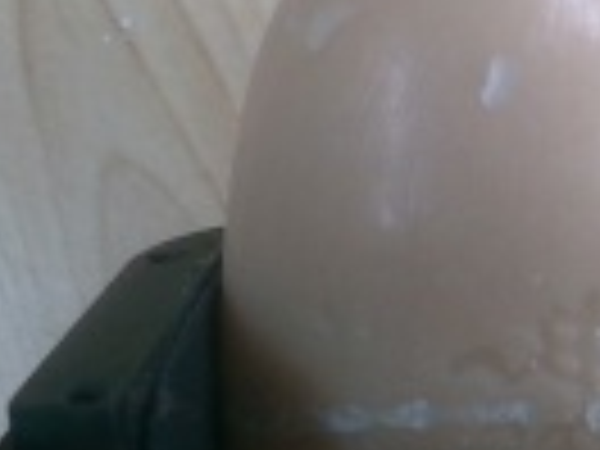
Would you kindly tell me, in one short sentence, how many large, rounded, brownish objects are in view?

There is one large, rounded, brownish object in view.

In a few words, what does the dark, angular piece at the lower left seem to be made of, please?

Dark plastic or rubber

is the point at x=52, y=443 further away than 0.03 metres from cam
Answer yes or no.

Yes

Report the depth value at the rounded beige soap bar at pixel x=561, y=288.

0.071 metres

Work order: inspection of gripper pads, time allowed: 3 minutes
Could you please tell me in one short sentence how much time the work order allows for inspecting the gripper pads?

The work order allows 3 minutes.

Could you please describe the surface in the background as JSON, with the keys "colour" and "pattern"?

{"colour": "light beige", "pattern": "wood grain"}

